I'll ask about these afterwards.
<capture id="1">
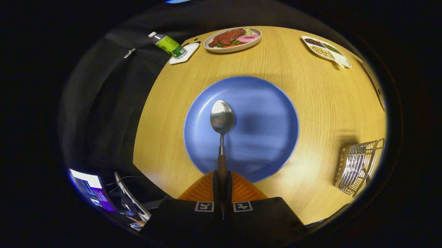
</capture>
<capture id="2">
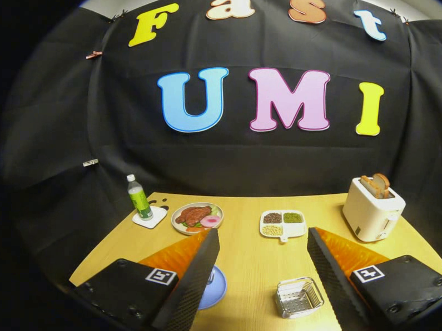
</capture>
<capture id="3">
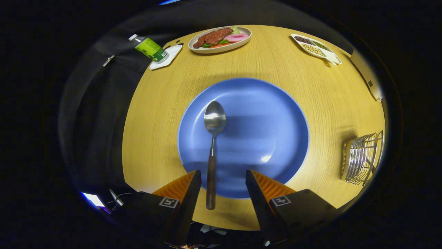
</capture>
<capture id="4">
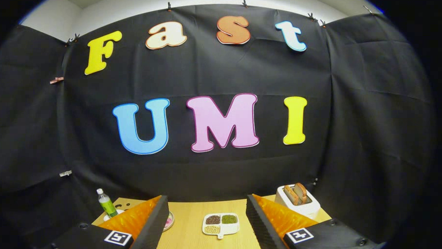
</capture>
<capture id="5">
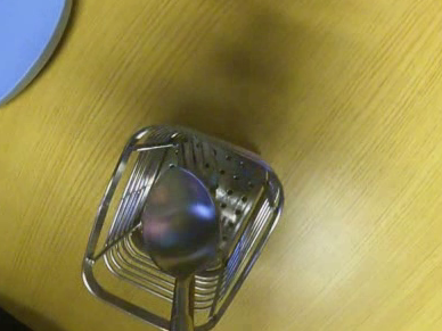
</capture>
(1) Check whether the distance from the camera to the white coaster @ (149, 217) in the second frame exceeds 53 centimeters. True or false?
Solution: True.
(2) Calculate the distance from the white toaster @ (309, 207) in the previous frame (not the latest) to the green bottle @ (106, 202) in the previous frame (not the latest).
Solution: 85.3 centimeters.
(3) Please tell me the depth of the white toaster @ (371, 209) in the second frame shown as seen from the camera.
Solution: 35.2 centimeters.
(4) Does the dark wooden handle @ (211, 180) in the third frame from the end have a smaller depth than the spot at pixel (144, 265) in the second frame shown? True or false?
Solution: False.
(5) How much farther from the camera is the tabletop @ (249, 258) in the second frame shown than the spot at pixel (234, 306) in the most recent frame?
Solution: 18.1 centimeters.
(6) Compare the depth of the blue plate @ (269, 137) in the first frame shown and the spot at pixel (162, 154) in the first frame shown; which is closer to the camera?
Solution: The blue plate @ (269, 137) in the first frame shown.
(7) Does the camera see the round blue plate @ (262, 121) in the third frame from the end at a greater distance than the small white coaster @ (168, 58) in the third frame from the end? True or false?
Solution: False.
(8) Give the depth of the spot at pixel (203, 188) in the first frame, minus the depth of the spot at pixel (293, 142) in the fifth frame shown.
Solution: -17.1 centimeters.
